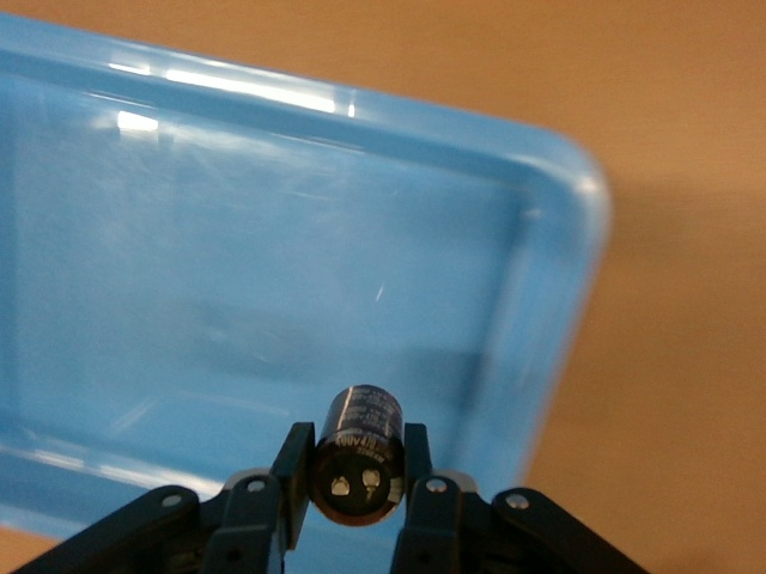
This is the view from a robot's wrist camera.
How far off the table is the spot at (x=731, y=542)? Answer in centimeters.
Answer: 0.0
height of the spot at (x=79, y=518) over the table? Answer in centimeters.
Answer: 2.6
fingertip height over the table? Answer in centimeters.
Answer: 8.9
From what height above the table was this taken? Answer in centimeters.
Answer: 23.0
